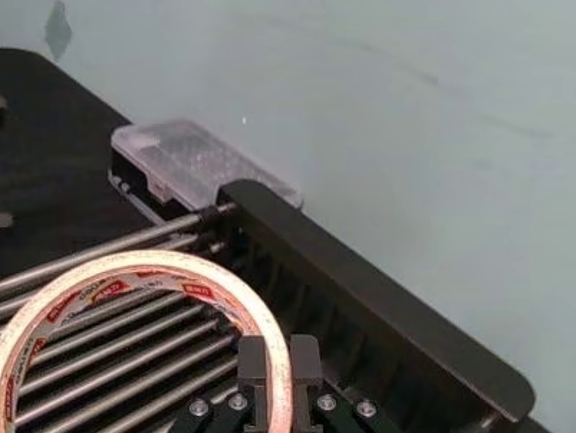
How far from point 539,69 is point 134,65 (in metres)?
0.428

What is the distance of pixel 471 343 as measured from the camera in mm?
294

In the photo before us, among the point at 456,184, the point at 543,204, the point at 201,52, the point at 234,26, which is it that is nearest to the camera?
the point at 543,204

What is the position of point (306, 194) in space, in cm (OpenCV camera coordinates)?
(1.5, -1.8, 46.9)

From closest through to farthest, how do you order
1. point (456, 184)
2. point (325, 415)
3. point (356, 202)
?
point (325, 415)
point (456, 184)
point (356, 202)

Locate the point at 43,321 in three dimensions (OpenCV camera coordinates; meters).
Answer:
(-0.077, 0.033, 0.176)

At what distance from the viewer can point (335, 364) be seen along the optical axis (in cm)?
34.5

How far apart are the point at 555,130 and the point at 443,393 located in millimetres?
155

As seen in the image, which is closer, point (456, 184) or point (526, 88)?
point (526, 88)

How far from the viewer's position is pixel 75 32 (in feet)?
2.209

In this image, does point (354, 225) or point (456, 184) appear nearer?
point (456, 184)

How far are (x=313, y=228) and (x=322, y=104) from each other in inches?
4.74

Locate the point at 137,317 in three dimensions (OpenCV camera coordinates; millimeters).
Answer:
(-97, 65, 364)

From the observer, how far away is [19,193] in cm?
46.7

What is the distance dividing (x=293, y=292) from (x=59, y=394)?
144mm

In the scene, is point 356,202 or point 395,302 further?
point 356,202

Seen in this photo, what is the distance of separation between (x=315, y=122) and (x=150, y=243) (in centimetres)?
17.0

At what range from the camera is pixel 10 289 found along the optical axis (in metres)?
0.278

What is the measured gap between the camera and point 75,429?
0.965 ft

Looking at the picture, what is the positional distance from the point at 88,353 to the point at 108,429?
2.10 inches

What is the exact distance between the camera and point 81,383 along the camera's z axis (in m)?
0.315

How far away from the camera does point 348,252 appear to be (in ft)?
1.110

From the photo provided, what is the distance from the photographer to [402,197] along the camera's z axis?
15.81 inches
